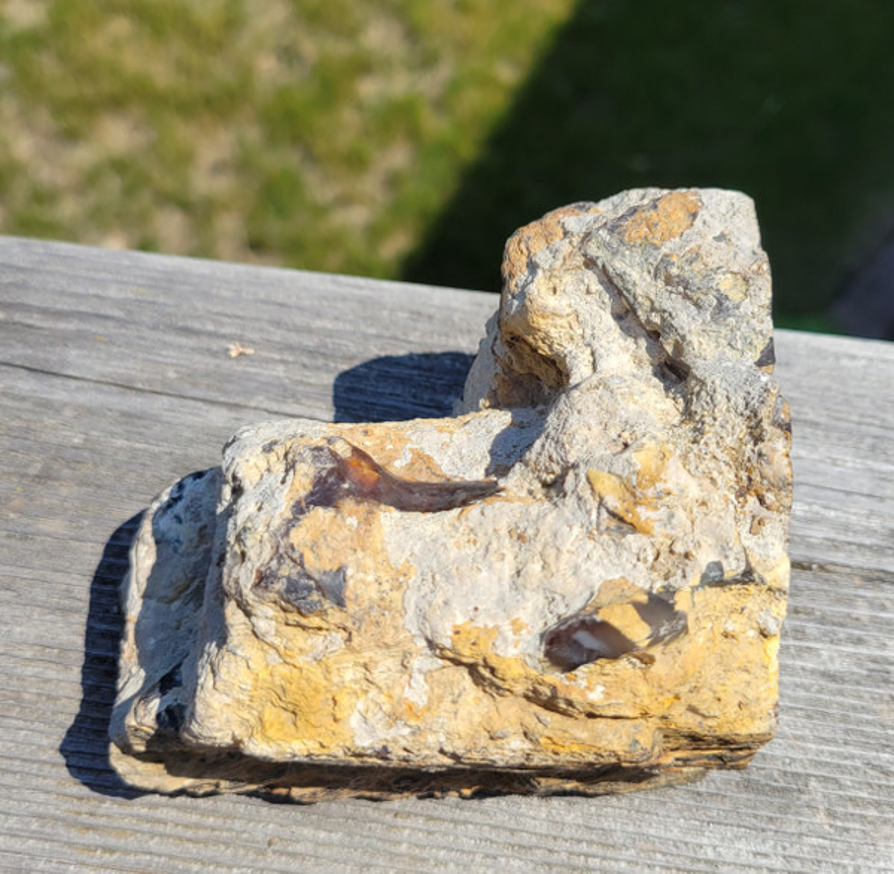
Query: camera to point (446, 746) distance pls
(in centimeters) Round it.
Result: Approximately 22 centimeters.
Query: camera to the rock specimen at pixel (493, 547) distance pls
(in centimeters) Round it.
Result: Approximately 22 centimeters.
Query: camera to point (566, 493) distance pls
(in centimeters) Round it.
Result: Approximately 22 centimeters.
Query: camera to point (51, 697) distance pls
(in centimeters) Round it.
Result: Approximately 25 centimeters.
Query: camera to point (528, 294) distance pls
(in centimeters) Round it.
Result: Approximately 24 centimeters.
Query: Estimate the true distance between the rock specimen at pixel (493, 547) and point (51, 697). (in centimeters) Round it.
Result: About 9 centimeters apart.
